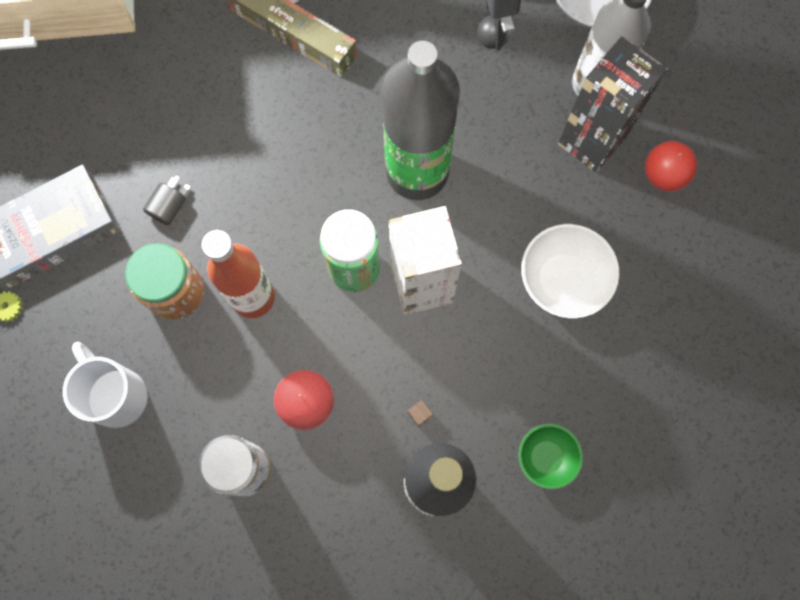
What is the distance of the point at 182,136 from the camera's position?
120.3 cm

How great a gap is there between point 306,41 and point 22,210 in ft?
1.463

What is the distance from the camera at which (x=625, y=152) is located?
3.922ft

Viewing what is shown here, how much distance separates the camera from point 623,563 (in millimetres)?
1061

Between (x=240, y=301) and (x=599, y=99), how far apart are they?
50.1cm

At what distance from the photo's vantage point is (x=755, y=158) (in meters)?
1.193

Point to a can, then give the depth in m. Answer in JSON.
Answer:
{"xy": [234, 466], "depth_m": 0.971}

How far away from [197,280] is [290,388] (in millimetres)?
194

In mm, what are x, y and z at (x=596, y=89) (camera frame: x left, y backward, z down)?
(-235, -1020, -251)

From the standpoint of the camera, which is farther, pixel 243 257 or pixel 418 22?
pixel 418 22

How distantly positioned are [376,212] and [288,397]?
0.292 m

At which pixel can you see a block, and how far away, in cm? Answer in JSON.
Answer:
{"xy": [420, 413], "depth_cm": 108.4}

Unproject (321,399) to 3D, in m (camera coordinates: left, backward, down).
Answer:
(0.096, -1.050, 0.122)

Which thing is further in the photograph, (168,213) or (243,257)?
(168,213)

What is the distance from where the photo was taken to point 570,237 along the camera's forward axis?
1141 millimetres

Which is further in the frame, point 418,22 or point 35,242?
point 418,22

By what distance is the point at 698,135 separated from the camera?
3.942ft

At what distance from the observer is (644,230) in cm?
116.7

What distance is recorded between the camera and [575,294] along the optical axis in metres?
1.141
